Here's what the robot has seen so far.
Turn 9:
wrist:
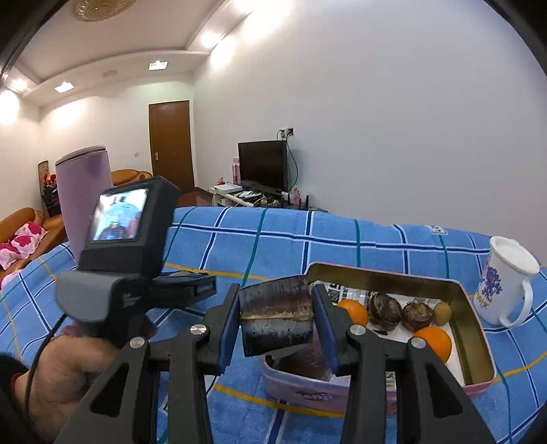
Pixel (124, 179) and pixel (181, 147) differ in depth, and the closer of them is pixel (124, 179).
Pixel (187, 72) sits 314 centimetres from the camera.
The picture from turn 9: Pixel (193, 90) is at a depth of 343 centimetres.
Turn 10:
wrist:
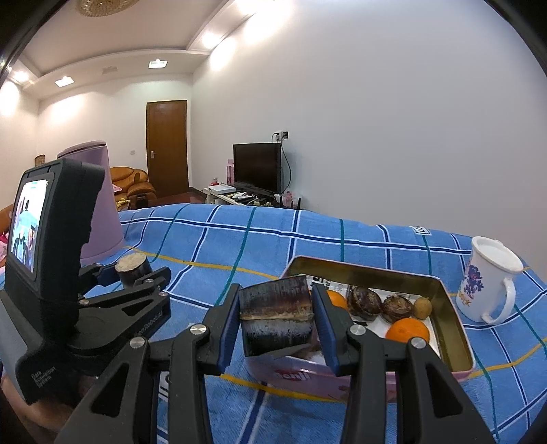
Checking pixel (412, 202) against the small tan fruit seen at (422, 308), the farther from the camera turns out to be pixel (412, 202).
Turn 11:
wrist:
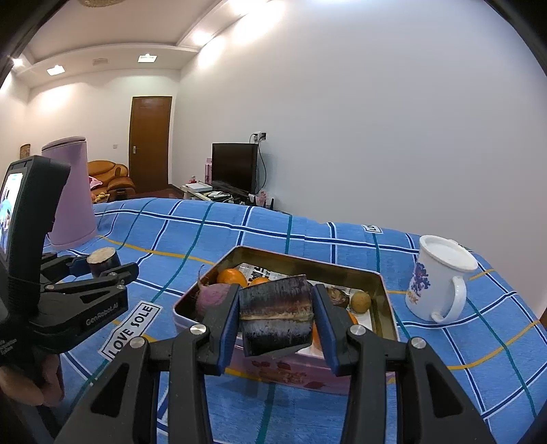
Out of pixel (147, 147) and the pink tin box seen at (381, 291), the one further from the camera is pixel (147, 147).
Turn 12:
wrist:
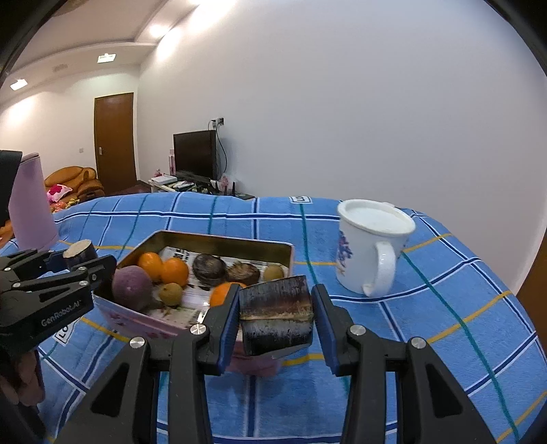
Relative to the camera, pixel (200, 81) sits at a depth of 164 centimetres.
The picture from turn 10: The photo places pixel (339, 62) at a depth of 108 centimetres.
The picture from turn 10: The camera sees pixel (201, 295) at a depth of 25 centimetres.
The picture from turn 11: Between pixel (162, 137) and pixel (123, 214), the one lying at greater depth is pixel (162, 137).
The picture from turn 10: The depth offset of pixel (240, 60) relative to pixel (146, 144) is -141 centimetres.
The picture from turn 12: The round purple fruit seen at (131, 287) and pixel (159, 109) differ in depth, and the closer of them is the round purple fruit seen at (131, 287).
